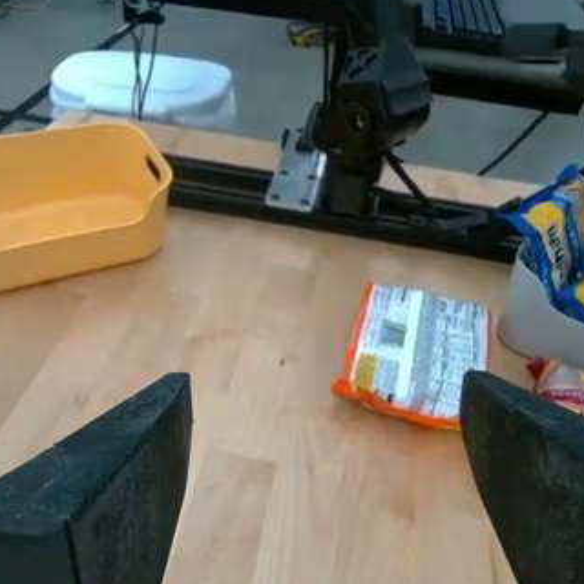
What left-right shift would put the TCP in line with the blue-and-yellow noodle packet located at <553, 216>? 202mm to the right
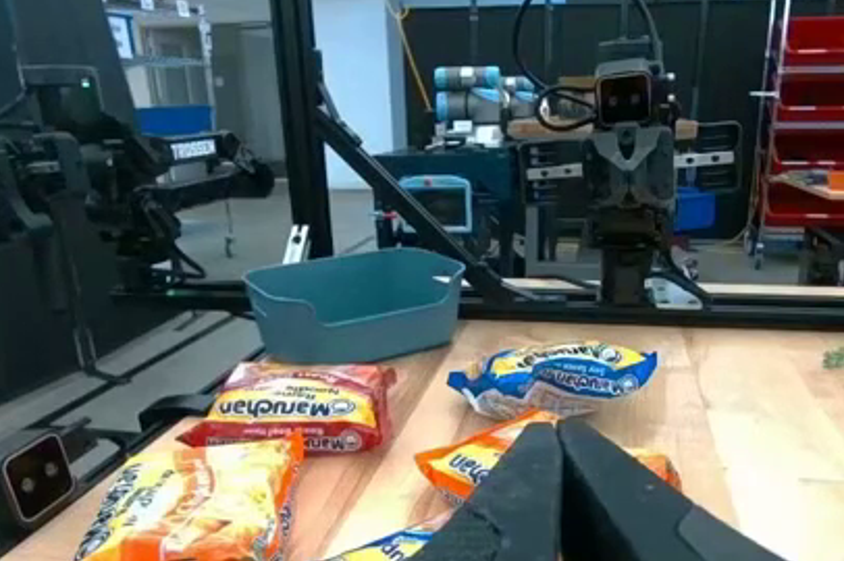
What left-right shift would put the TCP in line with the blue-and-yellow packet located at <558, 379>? 41mm to the right
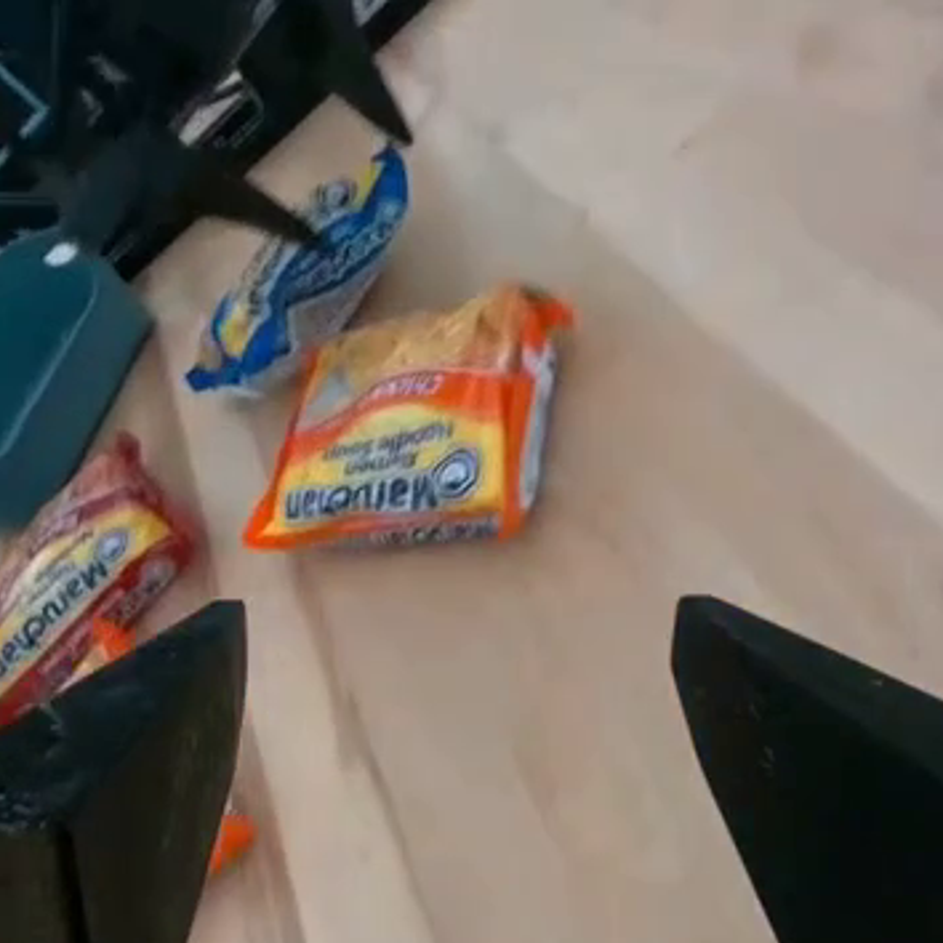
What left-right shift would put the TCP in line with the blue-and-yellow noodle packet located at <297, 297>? 47mm to the left
